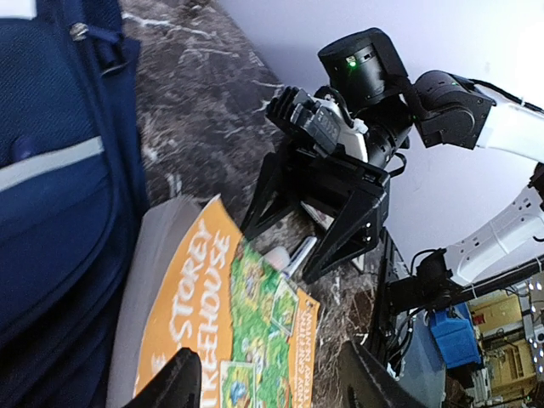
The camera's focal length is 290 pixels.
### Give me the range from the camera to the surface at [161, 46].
31.7 centimetres

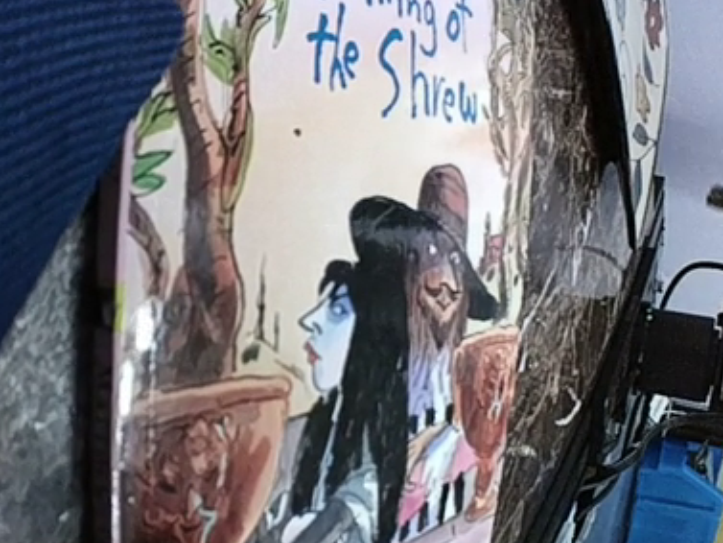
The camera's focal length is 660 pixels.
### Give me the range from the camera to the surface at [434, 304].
14.6 centimetres

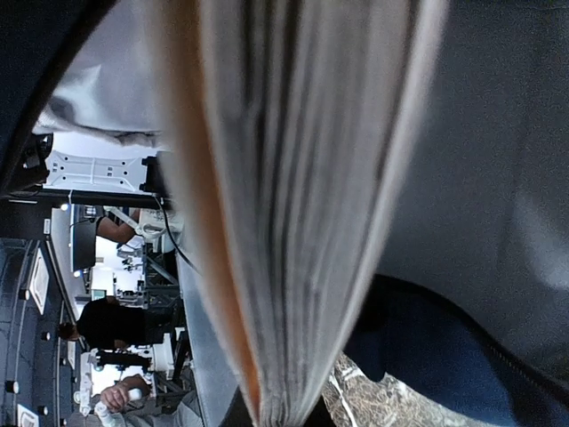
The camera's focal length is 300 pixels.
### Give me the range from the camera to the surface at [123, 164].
49.4 centimetres

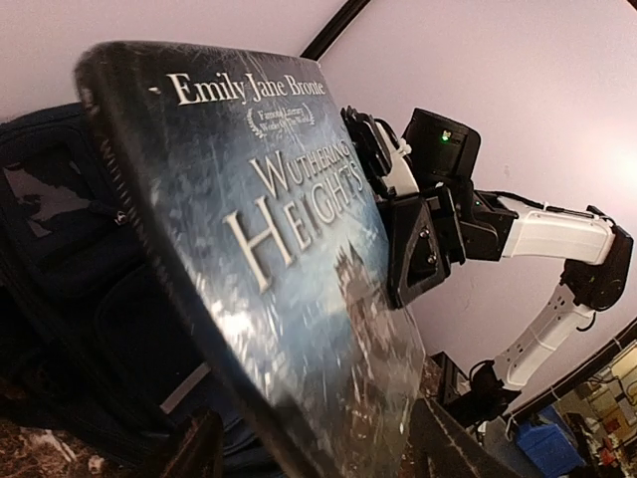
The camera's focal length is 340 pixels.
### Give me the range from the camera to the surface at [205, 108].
9.7 centimetres

